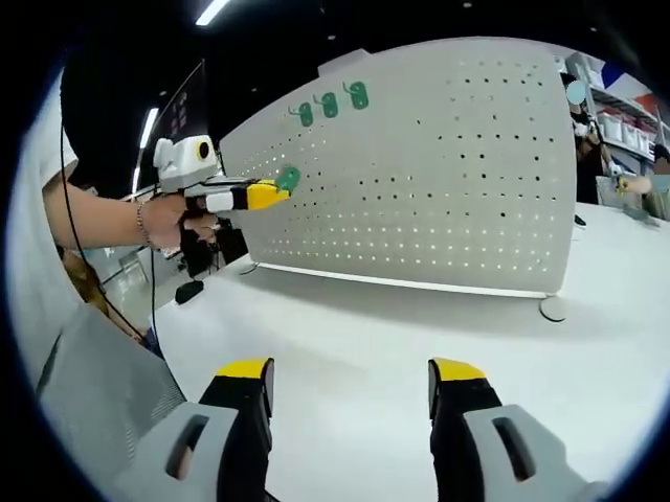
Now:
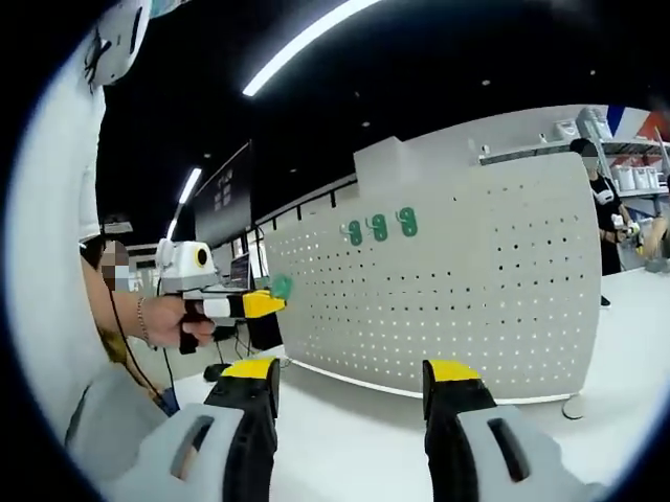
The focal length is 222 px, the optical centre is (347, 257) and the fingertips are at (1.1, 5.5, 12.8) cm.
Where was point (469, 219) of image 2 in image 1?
[425, 93]
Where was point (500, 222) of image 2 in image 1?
[461, 105]
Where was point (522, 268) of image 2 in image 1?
[487, 159]
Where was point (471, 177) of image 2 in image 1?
[426, 54]
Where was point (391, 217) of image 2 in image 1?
[340, 92]
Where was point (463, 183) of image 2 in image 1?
[418, 58]
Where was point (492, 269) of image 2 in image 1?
[453, 156]
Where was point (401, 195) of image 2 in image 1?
[351, 72]
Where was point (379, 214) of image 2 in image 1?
[329, 93]
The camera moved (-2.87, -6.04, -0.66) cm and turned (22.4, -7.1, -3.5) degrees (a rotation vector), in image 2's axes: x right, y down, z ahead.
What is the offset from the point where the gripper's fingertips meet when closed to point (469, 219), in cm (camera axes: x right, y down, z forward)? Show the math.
In image 1: (425, 93)
Lens distortion: too large to triangulate
Depth: about 27.2 cm
Right of the camera: about 17.0 cm
Down from the camera: about -5.3 cm
Offset = (right, down, depth) - fingertips = (17.0, -5.3, 27.2) - (1.1, 5.5, 12.8) = (15.9, -10.8, 14.4) cm
If I closed now, would that point be between the fingertips? no
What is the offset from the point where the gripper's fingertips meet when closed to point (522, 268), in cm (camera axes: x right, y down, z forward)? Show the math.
In image 1: (487, 159)
Lens distortion: too large to triangulate
Depth: about 22.9 cm
Right of the camera: about 23.5 cm
Down from the camera: about 1.5 cm
Offset = (right, down, depth) - fingertips = (23.5, 1.5, 22.9) - (1.1, 5.5, 12.8) = (22.4, -4.0, 10.1) cm
If I closed now, would that point be between the fingertips? no
